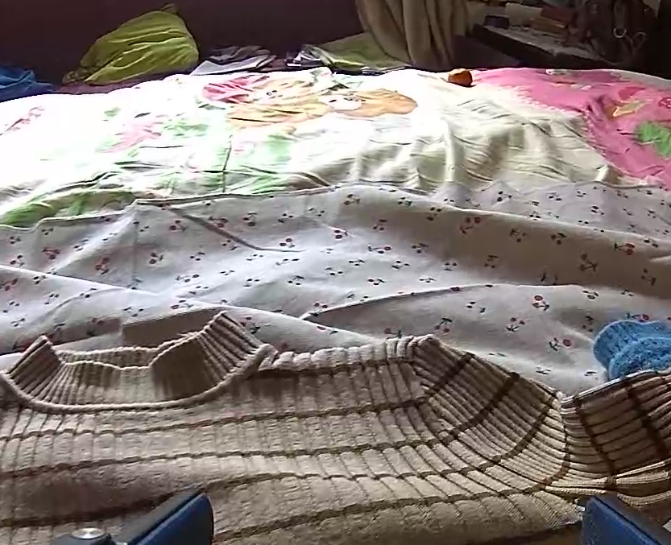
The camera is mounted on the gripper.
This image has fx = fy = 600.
which farther the spot at [177, 523] vs the spot at [260, 313]: the spot at [260, 313]
additional distance the spot at [517, 283] beyond the spot at [579, 482]: 208 mm
the spot at [299, 416] depth (from camera): 317 mm
estimated depth of the spot at [464, 306]: 409 mm
distance camera to the spot at [516, 201]: 551 mm
the spot at [464, 306] to the spot at [177, 523] dist: 319 mm
